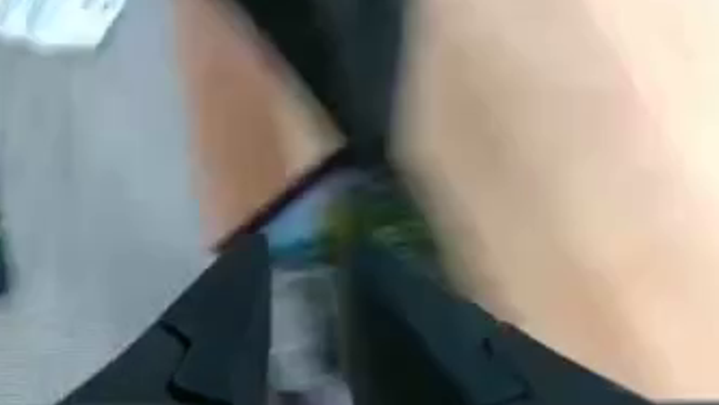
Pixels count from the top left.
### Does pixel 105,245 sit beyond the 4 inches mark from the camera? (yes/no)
yes

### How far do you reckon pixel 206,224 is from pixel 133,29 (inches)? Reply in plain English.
Taking depth into account, pixel 206,224 and pixel 133,29 are 3.6 inches apart.

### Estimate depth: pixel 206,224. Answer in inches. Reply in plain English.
The depth of pixel 206,224 is 8.8 inches.

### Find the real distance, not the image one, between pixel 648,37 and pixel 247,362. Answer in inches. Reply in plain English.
From pixel 648,37 to pixel 247,362 it is 10.2 inches.

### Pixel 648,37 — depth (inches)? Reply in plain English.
The estimated depth of pixel 648,37 from the camera is 11.2 inches.

